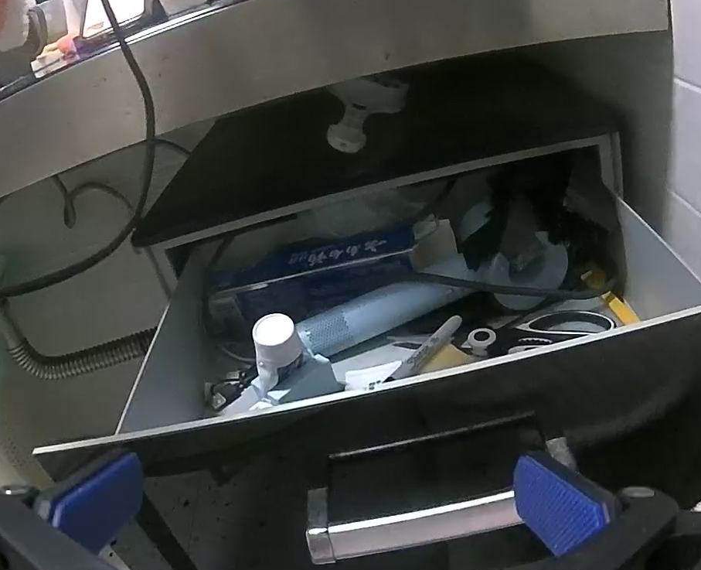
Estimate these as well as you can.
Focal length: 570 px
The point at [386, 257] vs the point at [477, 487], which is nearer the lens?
point at [477, 487]
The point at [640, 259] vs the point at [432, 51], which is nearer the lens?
point at [432, 51]
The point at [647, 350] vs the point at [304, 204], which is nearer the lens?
point at [647, 350]
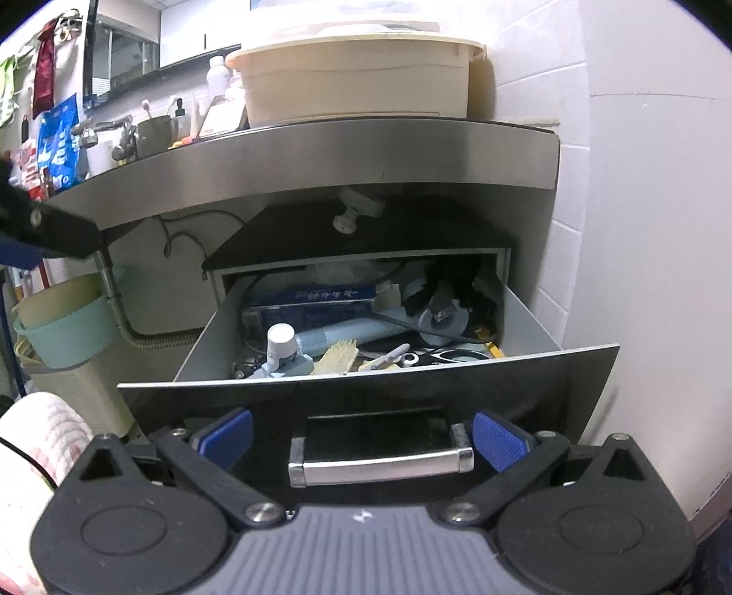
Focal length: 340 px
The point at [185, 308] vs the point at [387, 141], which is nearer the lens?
point at [387, 141]
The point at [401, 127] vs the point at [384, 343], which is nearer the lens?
point at [401, 127]
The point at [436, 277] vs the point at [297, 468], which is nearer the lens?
point at [297, 468]
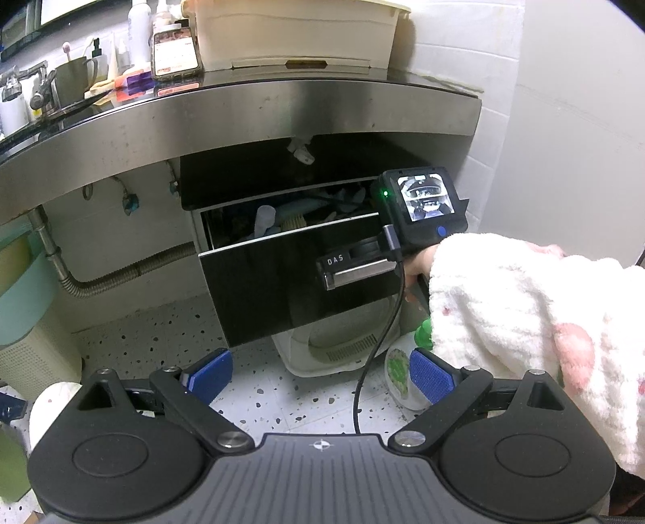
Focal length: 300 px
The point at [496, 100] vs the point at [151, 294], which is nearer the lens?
point at [496, 100]
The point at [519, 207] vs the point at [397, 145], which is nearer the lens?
point at [519, 207]
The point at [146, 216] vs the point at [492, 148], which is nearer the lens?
point at [492, 148]
